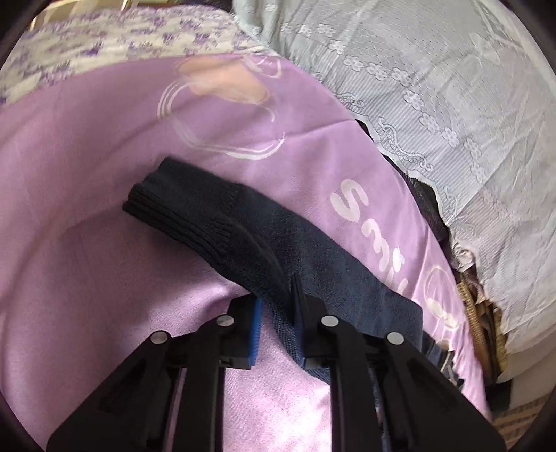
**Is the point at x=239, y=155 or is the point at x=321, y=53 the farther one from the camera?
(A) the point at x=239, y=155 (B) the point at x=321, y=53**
B

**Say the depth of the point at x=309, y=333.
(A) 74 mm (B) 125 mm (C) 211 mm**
A

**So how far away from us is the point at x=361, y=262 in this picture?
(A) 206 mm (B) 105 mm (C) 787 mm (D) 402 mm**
A

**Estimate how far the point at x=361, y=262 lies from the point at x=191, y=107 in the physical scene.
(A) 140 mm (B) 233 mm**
B

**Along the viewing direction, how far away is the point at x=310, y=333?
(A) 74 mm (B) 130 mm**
A

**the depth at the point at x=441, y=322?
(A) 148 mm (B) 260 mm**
B

